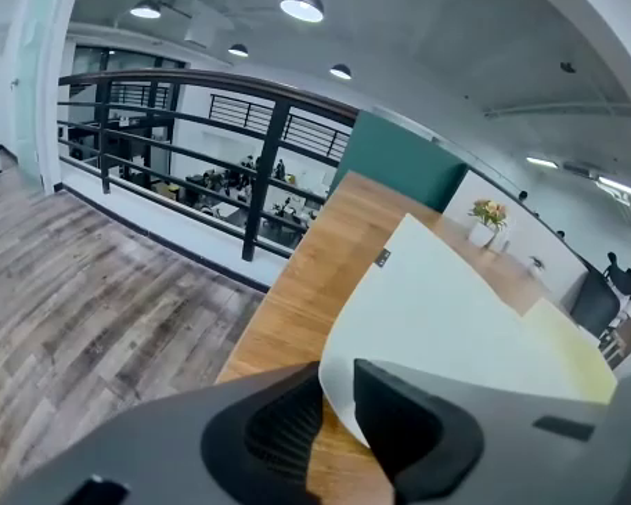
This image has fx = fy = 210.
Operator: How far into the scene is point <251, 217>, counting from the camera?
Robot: 105.7 centimetres.
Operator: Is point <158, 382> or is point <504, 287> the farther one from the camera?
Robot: Point <158, 382>.
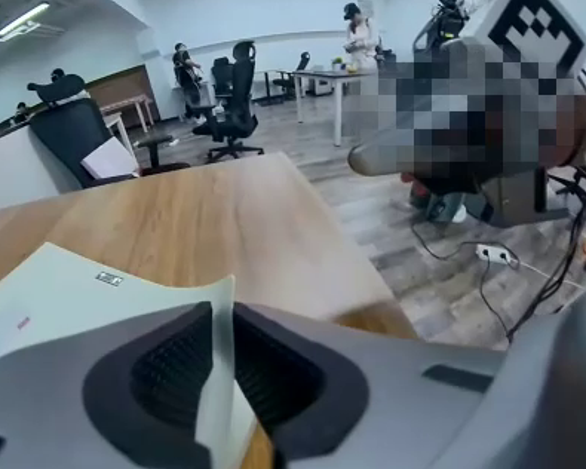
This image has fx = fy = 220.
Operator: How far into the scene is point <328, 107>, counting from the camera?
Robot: 377.0 centimetres.
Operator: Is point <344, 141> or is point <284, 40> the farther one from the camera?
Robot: Point <284, 40>.
